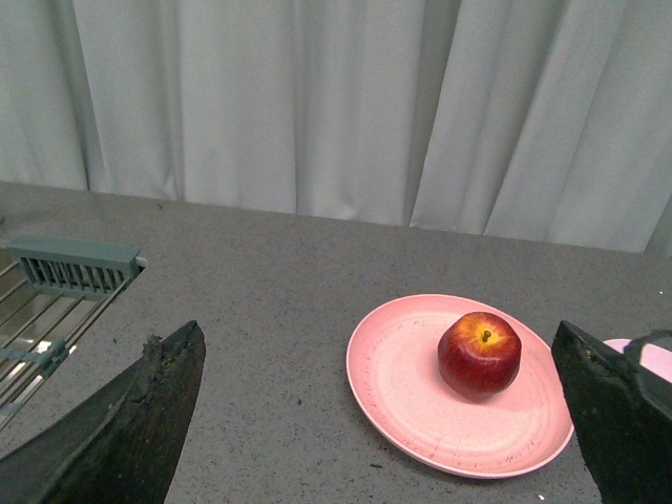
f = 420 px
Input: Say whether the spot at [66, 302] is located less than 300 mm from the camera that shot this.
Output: Nope
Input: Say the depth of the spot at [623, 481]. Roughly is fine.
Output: 78 mm
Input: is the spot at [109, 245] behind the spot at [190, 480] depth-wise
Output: Yep
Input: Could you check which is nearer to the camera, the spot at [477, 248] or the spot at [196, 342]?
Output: The spot at [196, 342]
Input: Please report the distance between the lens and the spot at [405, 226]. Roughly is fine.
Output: 728 mm
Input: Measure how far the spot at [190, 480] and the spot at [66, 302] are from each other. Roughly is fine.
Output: 419 mm
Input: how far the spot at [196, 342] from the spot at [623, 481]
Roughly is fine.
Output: 90 mm
